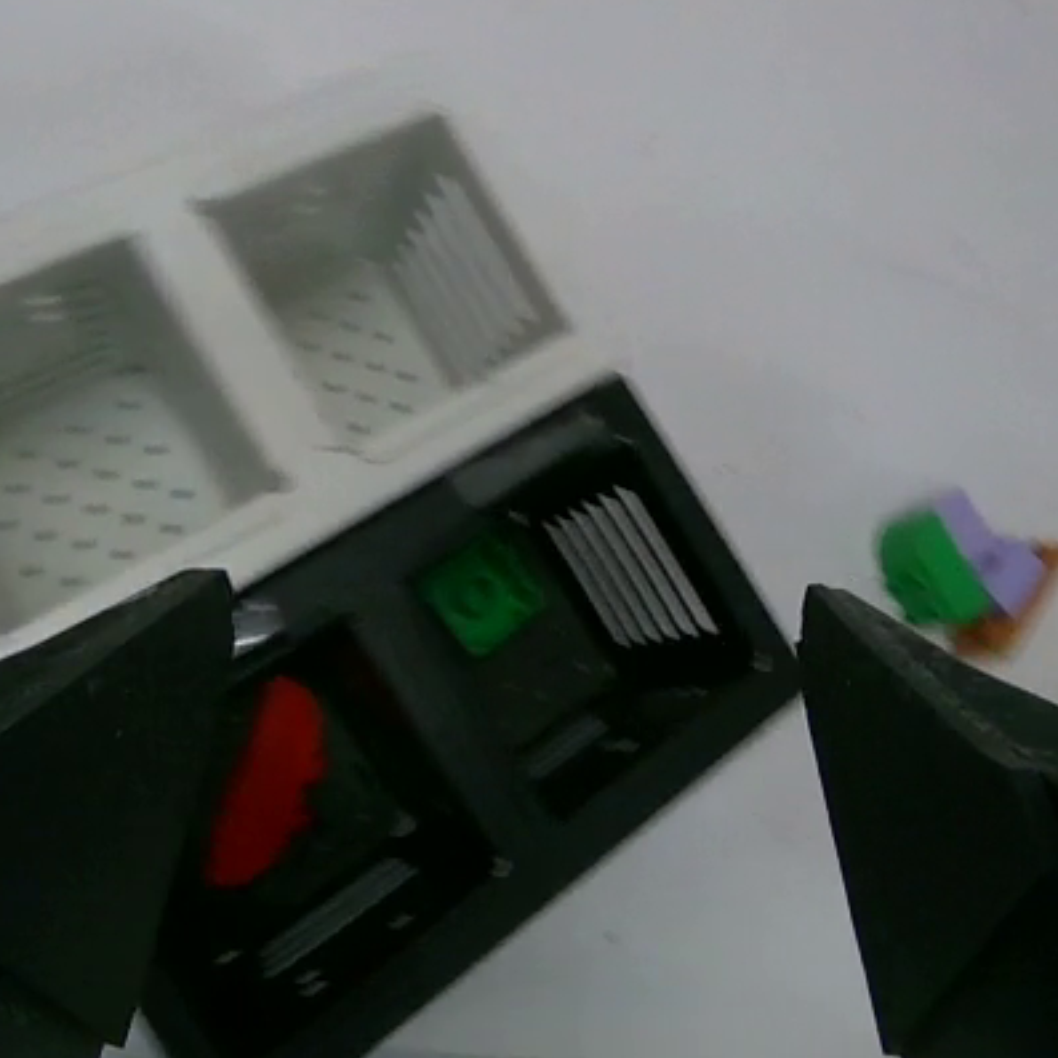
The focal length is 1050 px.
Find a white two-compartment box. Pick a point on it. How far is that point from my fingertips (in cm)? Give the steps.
Where the fingertips would meet: pixel (509, 601), depth ≈ 14.9 cm
White two-compartment box: pixel (187, 361), depth ≈ 27.9 cm
Ahead = object depth − fingertip depth = 27.9 − 14.9 = 13.0 cm
Right of the fingertips ≈ -9.1 cm
Down from the fingertips ≈ -4.9 cm
Total distance = √(ahead² + right² + down²) = √(13.0² + (-9.1)² + (-4.9)²) = 16.6 cm
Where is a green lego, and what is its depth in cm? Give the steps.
Position in the image: (934, 582)
Edge pixels: (893, 523), (960, 623)
Apparent span = √((960 − 893)² + (623 − 523)²) = 120 px
True span ≈ 5.0 cm
Depth = focal length × true span ÷ apparent span = 1050 × 5.0 ÷ 120 = 43.8 cm
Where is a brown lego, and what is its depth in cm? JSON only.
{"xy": [992, 635], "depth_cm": 45.0}
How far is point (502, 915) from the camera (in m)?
0.255
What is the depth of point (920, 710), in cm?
9.9
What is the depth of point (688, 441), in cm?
44.9
